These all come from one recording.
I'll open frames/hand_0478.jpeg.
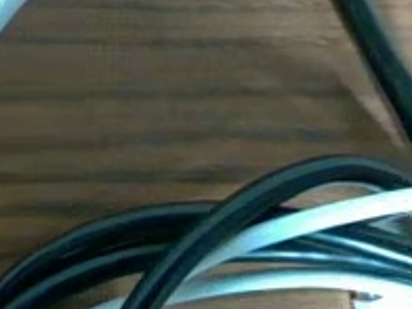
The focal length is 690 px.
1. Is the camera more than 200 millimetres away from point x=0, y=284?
No
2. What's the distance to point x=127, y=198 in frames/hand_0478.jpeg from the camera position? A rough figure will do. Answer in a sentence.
Point x=127, y=198 in frames/hand_0478.jpeg sits about 107 millimetres away.
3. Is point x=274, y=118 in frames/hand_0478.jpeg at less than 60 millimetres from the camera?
No
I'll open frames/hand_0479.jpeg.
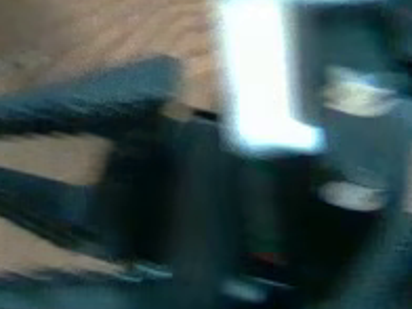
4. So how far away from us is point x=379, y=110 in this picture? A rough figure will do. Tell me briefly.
Looks like 102 millimetres.
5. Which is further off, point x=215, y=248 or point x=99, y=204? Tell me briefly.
Looks like point x=99, y=204.
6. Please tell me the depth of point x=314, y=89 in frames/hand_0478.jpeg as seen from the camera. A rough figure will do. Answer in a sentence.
Its depth is about 121 millimetres.
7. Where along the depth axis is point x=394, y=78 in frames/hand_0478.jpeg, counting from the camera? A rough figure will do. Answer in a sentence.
Point x=394, y=78 in frames/hand_0478.jpeg sits about 126 millimetres away.
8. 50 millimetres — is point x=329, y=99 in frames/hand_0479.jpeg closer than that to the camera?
No
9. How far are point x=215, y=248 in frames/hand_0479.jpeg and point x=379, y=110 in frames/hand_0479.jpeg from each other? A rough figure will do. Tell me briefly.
approx 48 millimetres
